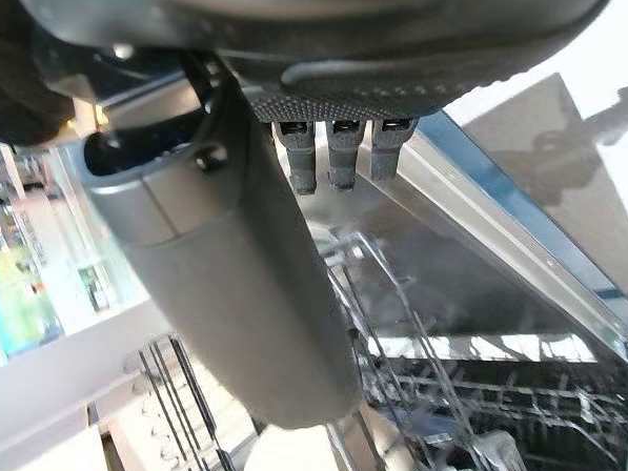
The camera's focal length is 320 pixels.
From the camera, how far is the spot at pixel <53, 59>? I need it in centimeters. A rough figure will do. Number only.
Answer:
5
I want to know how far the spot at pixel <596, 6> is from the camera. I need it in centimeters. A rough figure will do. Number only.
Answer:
5
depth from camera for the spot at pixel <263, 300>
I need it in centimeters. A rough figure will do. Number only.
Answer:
6
